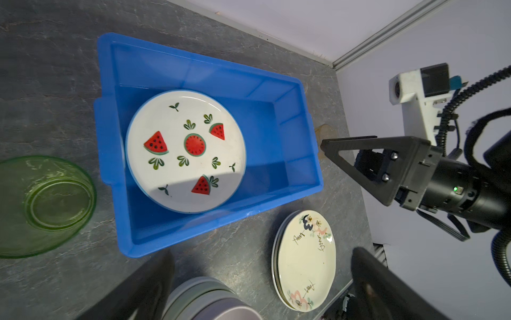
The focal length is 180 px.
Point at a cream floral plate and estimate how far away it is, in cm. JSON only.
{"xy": [306, 259], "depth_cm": 43.3}
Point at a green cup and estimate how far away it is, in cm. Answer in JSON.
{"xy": [46, 188], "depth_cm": 22.4}
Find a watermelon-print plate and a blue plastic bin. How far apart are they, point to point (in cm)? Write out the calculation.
Watermelon-print plate: pixel (185, 143), depth ≈ 31.9 cm
Blue plastic bin: pixel (142, 68), depth ≈ 26.3 cm
Difference across the image ≈ 10.7 cm
Depth difference = 31.9 − 26.3 = 5.6 cm
Total distance = √(difference across the image² + depth difference²) = √(10.7² + 5.6²) = 12.1 cm
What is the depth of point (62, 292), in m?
0.219
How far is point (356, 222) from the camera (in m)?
0.638
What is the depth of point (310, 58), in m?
0.665
